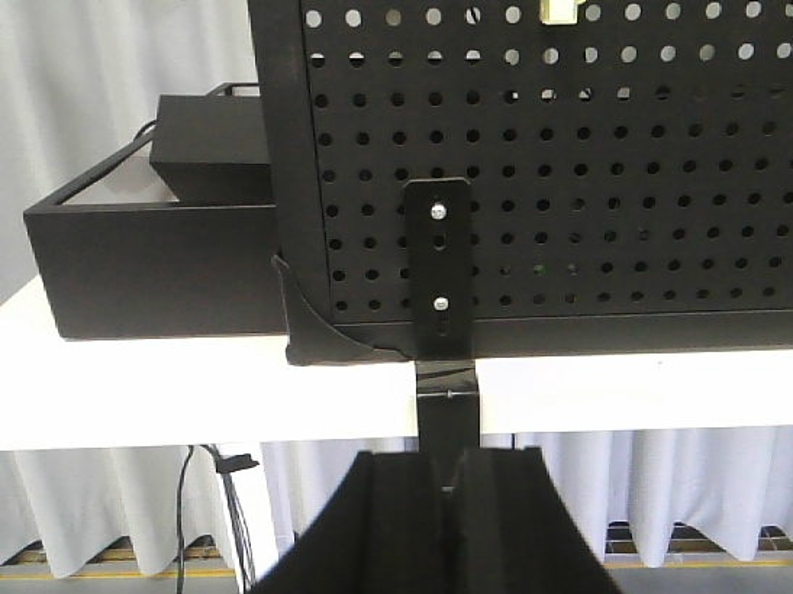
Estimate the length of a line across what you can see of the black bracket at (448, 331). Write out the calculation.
Physical size ≈ 2.8 cm
Opposite edges: (416, 333), (472, 330)
Size in the image = sqrt((472 - 416)^2 + (333 - 330)^2) = 56 px
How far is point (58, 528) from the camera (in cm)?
129.3
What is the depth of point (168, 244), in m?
0.36
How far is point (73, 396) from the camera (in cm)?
35.0
